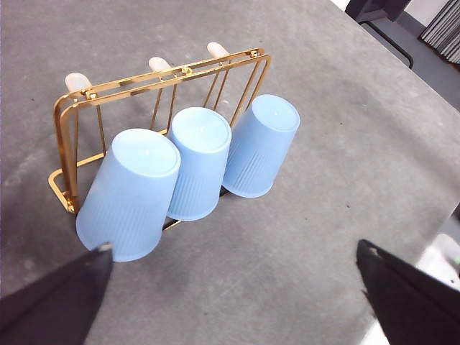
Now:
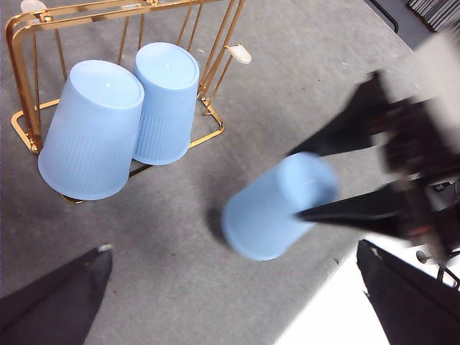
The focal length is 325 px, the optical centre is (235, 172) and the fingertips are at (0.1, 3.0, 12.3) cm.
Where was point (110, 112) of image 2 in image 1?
[149, 181]
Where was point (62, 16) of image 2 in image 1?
[105, 92]
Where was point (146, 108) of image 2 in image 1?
[181, 170]
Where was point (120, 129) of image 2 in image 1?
[157, 194]
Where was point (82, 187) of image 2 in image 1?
[118, 250]
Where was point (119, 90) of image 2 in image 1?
[157, 158]
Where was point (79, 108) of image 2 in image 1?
[120, 178]
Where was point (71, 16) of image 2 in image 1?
[113, 91]
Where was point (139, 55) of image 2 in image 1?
[175, 121]
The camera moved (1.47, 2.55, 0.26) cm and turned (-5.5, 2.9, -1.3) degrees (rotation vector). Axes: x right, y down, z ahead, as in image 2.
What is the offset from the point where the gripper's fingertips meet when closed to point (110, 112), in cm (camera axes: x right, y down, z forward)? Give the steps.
In image 1: (149, 181)
Lens distortion: small
With the camera's turn undone = (149, 181) rotated by (5.5, -2.9, 1.3) degrees = (131, 147)
Shift in y = 147 - 112 = 35 px
Pixels from centre = 147 - 172 = -25 px
Depth = (focal length * move down - pixels from centre * move ahead) / shift = (325 * 2.55 - (-25) * 0.26) / 35 = (828.75 - (-6.5)) / 35 = 835.25 / 35 = 23.9 cm
Right of the camera = (x - centre x) * depth / focal length = (110 - 235) * 23.9 / 325 = -9.2 cm
Down from the camera = (y - centre y) * depth / focal length = (112 - 172) * 23.9 / 325 = -4.4 cm
From the fingertips = (right, down, depth) - fingertips = (-9.2, -4.4, 23.9) - (0.1, 3.0, 12.3) = (-9.3, -7.4, 11.6) cm
Would closing now pinch that exact spot? no
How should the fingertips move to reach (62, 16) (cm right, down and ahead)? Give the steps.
In image 1: (105, 92)
Lens distortion: small
With the camera's turn undone = (105, 92) rotated by (5.5, -2.9, 1.3) degrees = (84, 52)
Shift in y = 52 - 16 = 36 px
Pixels from centre = 52 - 172 = -120 px
Depth = (focal length * move down - pixels from centre * move ahead) / shift = (325 * 2.55 - (-120) * 0.26) / 36 = (828.75 - (-31.2)) / 36 = 859.95 / 36 = 23.9 cm
Right of the camera = (x - centre x) * depth / focal length = (62 - 235) * 23.9 / 325 = -12.7 cm
Down from the camera = (y - centre y) * depth / focal length = (16 - 172) * 23.9 / 325 = -11.5 cm
From the fingertips = (right, down, depth) - fingertips = (-12.7, -11.5, 23.9) - (0.1, 3.0, 12.3) = (-12.8, -14.5, 11.6) cm
Would closing now pinch that exact spot? no
